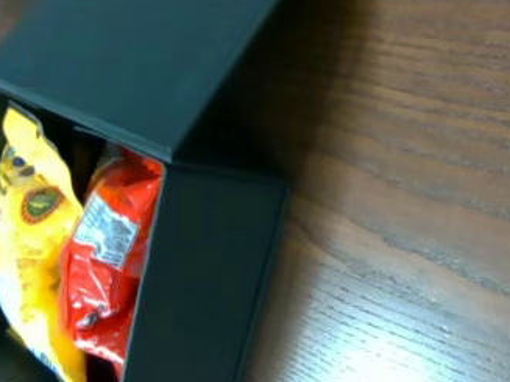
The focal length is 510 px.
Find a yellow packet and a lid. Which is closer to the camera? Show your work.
Yellow packet: at (35, 206), depth ≈ 28.6 cm
Lid: at (119, 56), depth ≈ 25.1 cm
Comparison: 25.1 < 28.6
Answer: lid
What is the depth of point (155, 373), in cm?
24.9
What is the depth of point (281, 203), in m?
0.27
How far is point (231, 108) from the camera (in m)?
0.30
